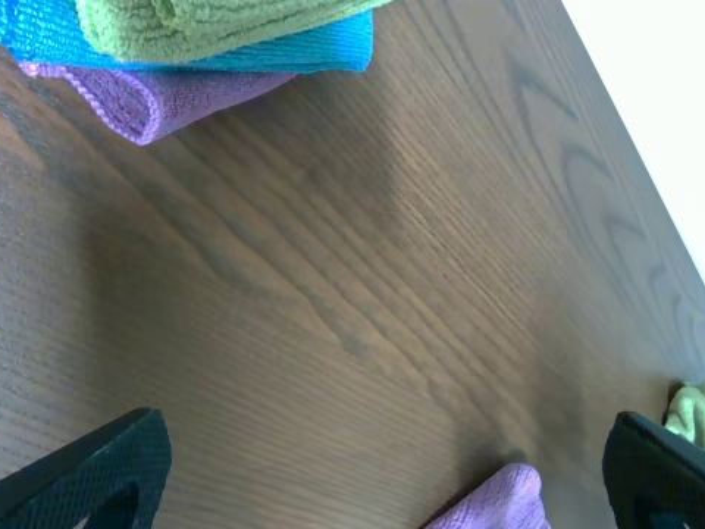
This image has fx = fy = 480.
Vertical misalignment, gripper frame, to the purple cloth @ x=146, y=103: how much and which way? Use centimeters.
4.9 cm up
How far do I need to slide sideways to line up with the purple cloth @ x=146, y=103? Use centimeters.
8.7 cm left
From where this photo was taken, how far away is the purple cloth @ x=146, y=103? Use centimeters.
17.5 cm
